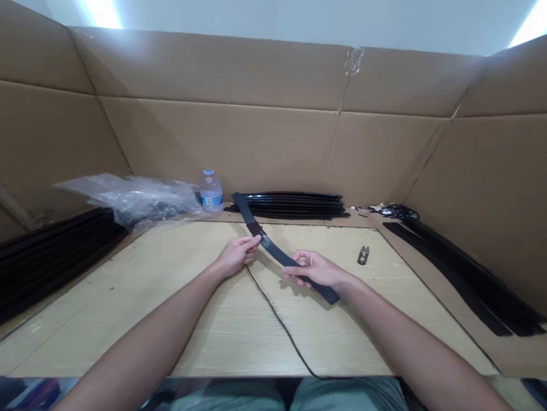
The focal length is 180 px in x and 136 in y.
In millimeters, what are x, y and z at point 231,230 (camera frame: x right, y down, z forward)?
(-129, 101, 566)

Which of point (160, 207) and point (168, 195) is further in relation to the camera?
point (160, 207)

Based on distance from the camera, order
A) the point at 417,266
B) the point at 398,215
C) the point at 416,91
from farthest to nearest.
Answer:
the point at 398,215, the point at 416,91, the point at 417,266

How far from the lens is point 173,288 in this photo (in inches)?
14.82

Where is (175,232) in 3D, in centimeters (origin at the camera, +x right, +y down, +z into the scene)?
(-28.7, 10.5, 55.3)

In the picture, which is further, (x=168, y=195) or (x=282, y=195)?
(x=282, y=195)

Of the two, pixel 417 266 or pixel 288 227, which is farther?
pixel 288 227

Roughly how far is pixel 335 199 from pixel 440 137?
0.427 metres

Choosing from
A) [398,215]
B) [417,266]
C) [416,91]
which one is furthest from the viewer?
[398,215]

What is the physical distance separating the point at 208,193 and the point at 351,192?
1.816 ft

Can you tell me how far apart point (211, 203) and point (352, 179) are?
54.7 cm

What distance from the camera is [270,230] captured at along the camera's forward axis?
58.2cm

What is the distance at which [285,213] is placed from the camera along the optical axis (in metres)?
0.649

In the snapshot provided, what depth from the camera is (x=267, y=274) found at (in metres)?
0.408

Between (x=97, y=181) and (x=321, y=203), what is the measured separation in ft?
2.330

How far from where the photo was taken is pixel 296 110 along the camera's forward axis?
1.774 ft

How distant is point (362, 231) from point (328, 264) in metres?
0.321

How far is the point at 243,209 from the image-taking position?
1.511 ft

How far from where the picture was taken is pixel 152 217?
601 mm

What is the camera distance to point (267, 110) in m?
0.548

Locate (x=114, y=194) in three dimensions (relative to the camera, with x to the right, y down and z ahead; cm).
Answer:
(-44.3, -3.9, 53.7)

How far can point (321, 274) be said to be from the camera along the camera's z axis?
1.034ft

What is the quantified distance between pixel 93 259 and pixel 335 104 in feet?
2.688
